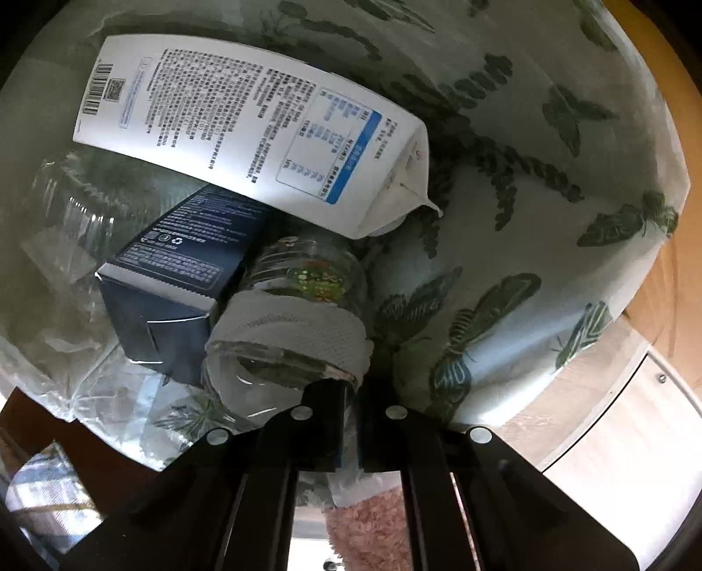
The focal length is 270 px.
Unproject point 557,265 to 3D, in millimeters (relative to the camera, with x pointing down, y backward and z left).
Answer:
(-7, -60, -59)

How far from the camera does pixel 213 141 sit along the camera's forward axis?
2.95 inches

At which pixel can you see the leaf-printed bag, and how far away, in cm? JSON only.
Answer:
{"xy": [549, 246], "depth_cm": 6.5}

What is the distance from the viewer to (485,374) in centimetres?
7.2

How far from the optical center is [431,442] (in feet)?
0.210

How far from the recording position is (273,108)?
7.2 centimetres

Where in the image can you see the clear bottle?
(299, 325)

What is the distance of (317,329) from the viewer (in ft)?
0.314

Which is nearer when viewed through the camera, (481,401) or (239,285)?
(481,401)

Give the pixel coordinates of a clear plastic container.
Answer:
(75, 211)

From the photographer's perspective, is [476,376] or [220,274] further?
[220,274]

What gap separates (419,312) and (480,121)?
7.5 centimetres

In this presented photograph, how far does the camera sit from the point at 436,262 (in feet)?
0.344

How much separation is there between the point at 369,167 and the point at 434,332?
64 mm

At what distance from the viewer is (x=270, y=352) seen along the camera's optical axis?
0.086m

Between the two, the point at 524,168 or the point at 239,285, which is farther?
the point at 239,285

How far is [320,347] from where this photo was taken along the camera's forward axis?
0.091 meters

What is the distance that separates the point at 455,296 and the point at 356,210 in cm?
4.8

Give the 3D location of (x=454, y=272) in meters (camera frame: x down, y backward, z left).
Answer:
(-0.007, -0.097, -0.039)

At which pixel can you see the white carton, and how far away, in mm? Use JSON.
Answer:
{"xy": [263, 128], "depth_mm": 76}

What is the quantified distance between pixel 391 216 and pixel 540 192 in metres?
0.057

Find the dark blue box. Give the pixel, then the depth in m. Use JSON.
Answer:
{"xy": [176, 281], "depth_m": 0.092}
